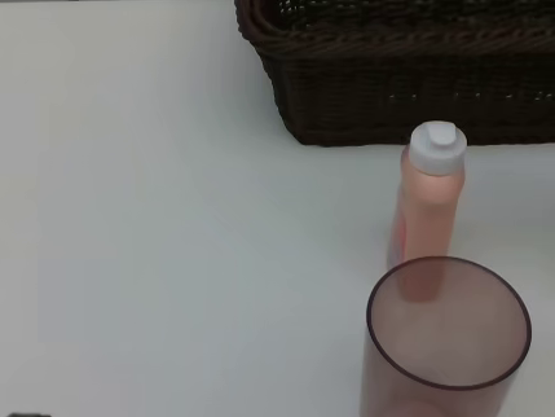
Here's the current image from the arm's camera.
Guess how far the spot at pixel x=263, y=84 is from the lens. Answer in a sentence.
The distance from the camera to the spot at pixel x=263, y=84 is 60 cm.
Guess how far the spot at pixel x=203, y=43 is from the lens. Answer in a sentence.
The distance from the camera to the spot at pixel x=203, y=43 is 64 cm.
Guess how far the spot at pixel x=343, y=372 is from the lens. Answer in a sentence.
The distance from the camera to the spot at pixel x=343, y=372 is 43 cm.
Guess how far the spot at pixel x=296, y=60 is from the lens. Answer in a sentence.
The distance from the camera to the spot at pixel x=296, y=60 is 48 cm.
Guess how far the spot at pixel x=82, y=179 is from the lens. Answer in a sentence.
The distance from the camera to the spot at pixel x=82, y=179 is 54 cm.
